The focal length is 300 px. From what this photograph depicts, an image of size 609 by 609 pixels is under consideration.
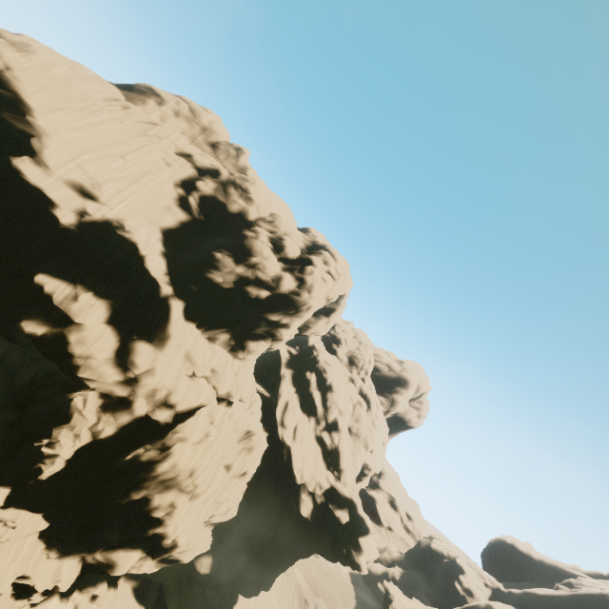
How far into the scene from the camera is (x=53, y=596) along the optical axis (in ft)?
71.9

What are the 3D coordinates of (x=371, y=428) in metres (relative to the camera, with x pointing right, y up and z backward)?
(11.04, -20.43, -50.09)

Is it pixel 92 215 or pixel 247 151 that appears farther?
pixel 247 151

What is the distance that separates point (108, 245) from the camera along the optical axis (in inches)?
968

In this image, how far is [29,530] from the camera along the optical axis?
62.8 feet

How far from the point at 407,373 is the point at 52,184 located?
71972 millimetres

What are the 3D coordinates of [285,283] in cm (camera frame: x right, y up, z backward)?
(-182, 210, -2986)

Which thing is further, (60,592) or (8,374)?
(60,592)

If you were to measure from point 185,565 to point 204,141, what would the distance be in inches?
1877

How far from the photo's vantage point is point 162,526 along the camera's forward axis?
24.3 m

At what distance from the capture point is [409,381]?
7275 centimetres

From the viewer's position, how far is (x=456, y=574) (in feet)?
209

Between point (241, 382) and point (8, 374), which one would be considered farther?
point (241, 382)

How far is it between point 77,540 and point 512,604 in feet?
256

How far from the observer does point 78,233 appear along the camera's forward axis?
23578mm

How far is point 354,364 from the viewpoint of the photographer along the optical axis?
59.6 metres

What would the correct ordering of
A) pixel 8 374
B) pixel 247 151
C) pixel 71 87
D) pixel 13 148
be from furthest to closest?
pixel 247 151, pixel 71 87, pixel 13 148, pixel 8 374

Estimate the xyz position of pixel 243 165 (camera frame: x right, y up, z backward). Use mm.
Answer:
(-7848, 17826, -38938)

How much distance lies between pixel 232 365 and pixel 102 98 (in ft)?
92.7

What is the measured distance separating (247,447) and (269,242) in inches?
859

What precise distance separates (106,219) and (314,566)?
239 ft

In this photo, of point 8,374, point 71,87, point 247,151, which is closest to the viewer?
point 8,374

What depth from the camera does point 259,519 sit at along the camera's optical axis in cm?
3588
